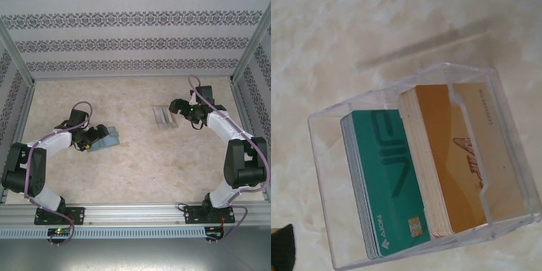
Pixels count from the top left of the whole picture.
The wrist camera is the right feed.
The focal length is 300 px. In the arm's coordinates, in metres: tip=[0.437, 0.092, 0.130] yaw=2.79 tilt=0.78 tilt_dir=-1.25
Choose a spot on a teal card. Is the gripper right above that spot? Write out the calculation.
Teal card: pixel (385, 181)
Spot straight below the gripper: (516, 206)
Offset right in the image: about -0.063 m
Offset up in the image: about 0.016 m
Image right, in the arm's axes = (cos(yaw), sin(yaw)) = (cos(2.79), sin(2.79)) = (-0.939, 0.344)
Image up, in the arm's axes = (-sin(yaw), cos(yaw)) = (-0.344, -0.939)
Move = offset right * image right + offset up * image up = -0.063 * (-0.939, 0.344) + 0.016 * (-0.344, -0.939) = (0.054, -0.037) m
Goal = tip + move = (0.437, 0.092) + (0.054, -0.037) = (0.491, 0.055) m
Length of the move = sqrt(0.054^2 + (-0.037)^2) = 0.065 m
Lined up (within 0.02 m)? 0.065 >= 0.02, so no
